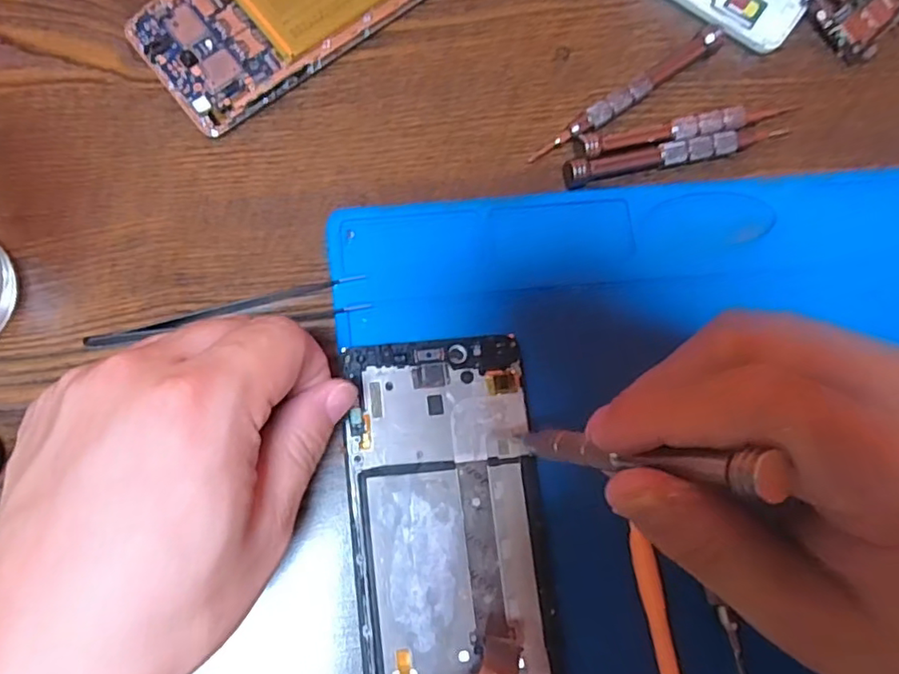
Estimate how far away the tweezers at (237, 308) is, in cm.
24.7
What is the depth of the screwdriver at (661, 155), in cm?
26.1
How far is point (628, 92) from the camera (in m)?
0.261
